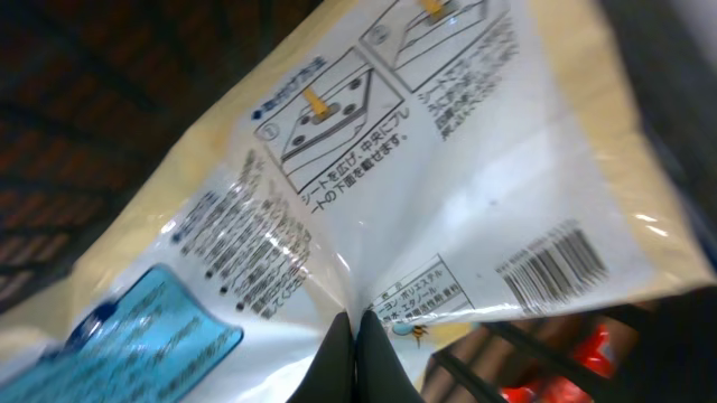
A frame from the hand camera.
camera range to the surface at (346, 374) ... 0.06 metres
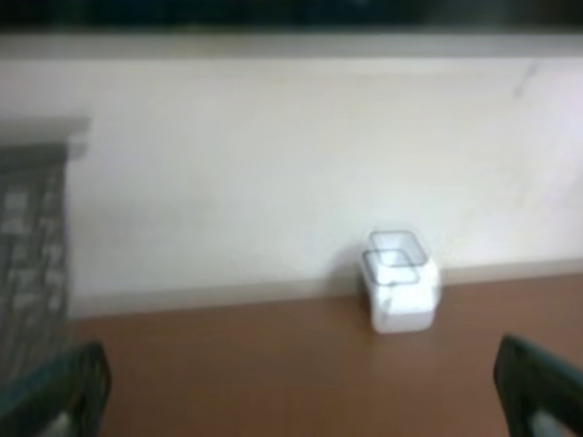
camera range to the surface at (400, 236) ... 0.67 metres
